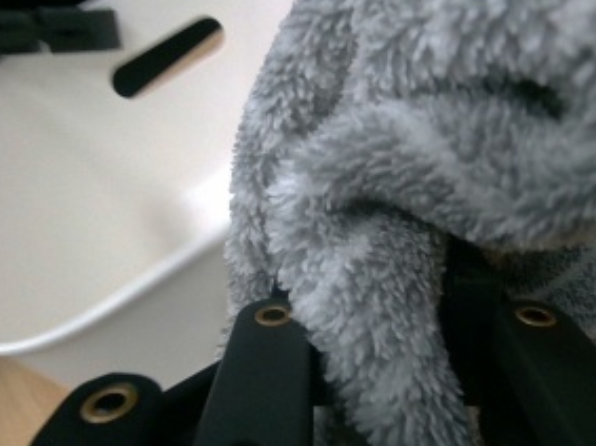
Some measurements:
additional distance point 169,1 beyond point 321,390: 0.222 m
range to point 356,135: 0.071 m
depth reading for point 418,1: 0.067 m
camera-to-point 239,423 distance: 0.054 m
